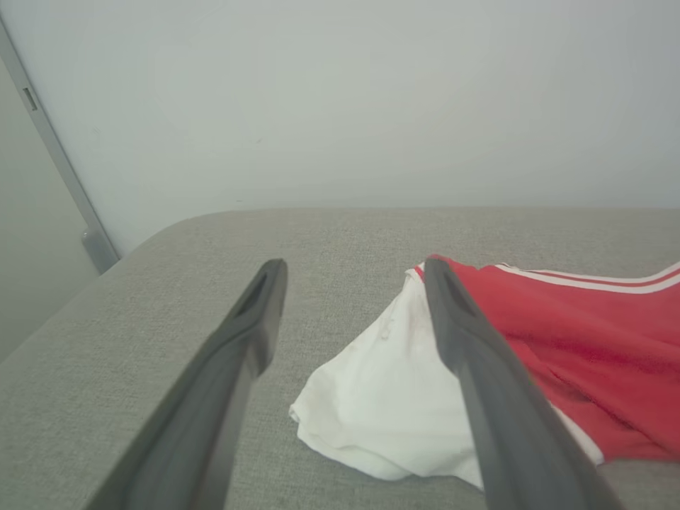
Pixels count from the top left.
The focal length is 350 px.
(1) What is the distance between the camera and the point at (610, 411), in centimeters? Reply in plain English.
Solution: Around 16.2 cm.
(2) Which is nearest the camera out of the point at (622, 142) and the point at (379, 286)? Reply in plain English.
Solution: The point at (379, 286) is closer to the camera.
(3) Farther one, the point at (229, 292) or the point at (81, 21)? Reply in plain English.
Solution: The point at (81, 21) sits farther back.
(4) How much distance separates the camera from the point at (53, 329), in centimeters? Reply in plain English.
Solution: About 32.0 cm from the camera.
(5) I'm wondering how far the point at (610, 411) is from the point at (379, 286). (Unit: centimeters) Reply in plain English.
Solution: It comes to 17.0 cm.
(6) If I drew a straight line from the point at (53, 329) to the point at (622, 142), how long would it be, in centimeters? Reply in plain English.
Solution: Roughly 72.2 cm.
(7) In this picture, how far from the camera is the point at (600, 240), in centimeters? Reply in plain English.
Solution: About 30.4 cm from the camera.
